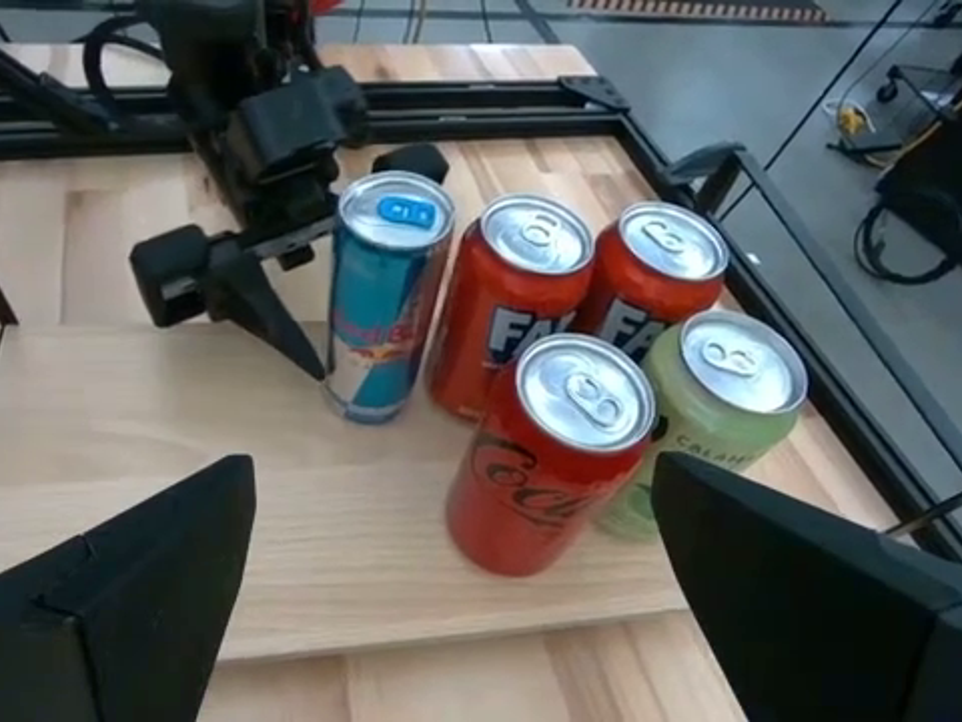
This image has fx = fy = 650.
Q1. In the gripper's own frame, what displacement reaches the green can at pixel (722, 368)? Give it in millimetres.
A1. The gripper should go 122 millimetres to the right, 39 millimetres down and 153 millimetres forward.

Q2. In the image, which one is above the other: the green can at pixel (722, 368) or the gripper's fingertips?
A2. The green can at pixel (722, 368) appears above the gripper's fingertips in the image.

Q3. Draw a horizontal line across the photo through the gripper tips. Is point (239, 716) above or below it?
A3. In the photo, point (239, 716) is below the gripper tips.

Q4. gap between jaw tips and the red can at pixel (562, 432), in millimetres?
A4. My estimate: 137 millimetres.

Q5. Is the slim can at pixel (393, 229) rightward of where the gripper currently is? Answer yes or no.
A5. No

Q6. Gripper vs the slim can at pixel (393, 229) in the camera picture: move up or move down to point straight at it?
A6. Move the hand up.

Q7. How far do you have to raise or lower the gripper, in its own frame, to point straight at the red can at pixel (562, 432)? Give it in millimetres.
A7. The up/down offset of the red can at pixel (562, 432) from the tool axis, in gripper coordinates, is 51 millimetres down.

